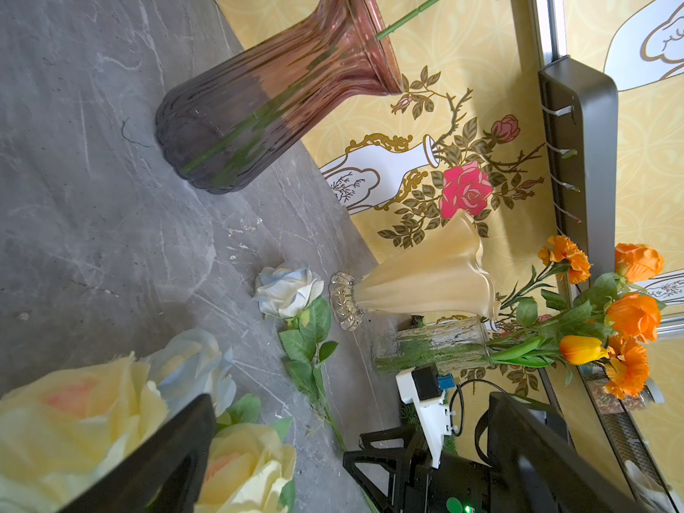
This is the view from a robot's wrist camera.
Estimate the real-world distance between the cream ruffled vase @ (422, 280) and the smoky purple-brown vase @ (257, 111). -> ~0.269 meters.
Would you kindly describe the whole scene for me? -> The photo shows a grey marbled surface with several vases and flowers on it, in front of yellow patterned wallpaper. Orange flowers stand in a clear glass vase, while pale flowers are close to the camera. Some black and white equipment with a glowing green light is also in view.
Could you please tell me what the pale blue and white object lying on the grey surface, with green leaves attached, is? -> An artificial-looking rose
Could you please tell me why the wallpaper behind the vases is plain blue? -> It's actually yellow with a floral pattern.
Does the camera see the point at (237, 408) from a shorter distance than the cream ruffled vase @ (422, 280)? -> Yes.
